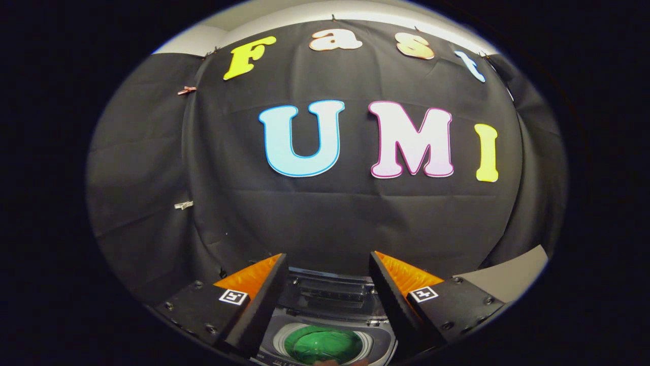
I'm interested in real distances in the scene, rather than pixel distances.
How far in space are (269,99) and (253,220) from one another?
58.0 centimetres

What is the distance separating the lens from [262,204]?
0.621 meters

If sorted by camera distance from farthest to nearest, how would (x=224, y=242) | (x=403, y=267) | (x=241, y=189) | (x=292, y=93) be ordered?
(x=224, y=242), (x=241, y=189), (x=292, y=93), (x=403, y=267)

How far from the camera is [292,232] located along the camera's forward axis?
24.78 inches

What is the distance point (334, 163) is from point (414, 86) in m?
0.493

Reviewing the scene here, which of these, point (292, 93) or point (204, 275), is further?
point (204, 275)

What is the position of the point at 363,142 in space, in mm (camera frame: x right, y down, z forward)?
(116, -185, 540)

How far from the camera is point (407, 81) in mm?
463

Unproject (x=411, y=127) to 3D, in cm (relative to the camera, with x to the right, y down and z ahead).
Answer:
(29.2, -25.4, 50.8)

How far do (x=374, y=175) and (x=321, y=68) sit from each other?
0.534 m

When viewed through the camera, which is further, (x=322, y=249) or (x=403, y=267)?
(x=322, y=249)

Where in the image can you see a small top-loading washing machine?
(325,325)

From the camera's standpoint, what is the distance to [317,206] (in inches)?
23.57

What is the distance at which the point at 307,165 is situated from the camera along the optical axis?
0.576 metres

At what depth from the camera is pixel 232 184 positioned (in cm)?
62.1

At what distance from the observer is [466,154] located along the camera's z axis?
49.1 cm

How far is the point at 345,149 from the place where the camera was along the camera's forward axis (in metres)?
0.552

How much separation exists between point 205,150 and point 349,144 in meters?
0.655
